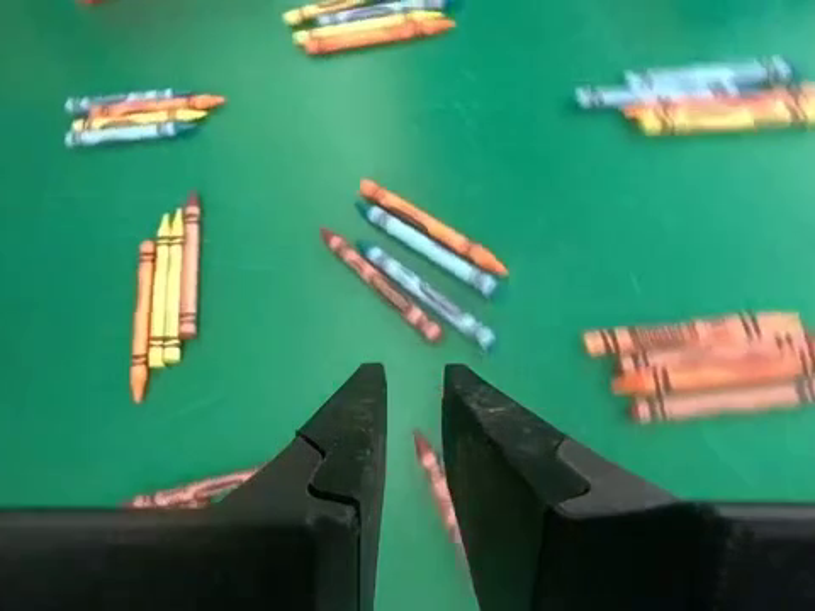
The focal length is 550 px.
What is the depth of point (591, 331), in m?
0.262
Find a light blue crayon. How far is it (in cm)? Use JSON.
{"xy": [477, 279], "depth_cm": 27.4}
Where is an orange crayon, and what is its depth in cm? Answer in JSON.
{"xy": [410, 213], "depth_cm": 29.3}
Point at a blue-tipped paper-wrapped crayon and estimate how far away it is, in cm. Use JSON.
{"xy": [163, 129], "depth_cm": 34.6}
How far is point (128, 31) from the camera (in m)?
0.390
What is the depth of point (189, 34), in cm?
37.7
